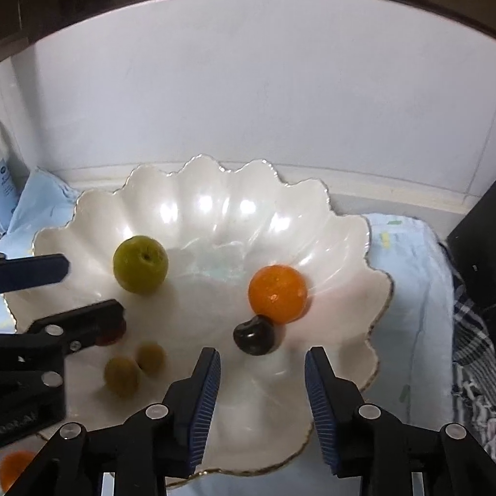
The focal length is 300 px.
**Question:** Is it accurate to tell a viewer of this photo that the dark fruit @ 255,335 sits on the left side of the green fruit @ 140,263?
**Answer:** No

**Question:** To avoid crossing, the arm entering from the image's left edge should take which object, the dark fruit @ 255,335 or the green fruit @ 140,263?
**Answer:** The green fruit

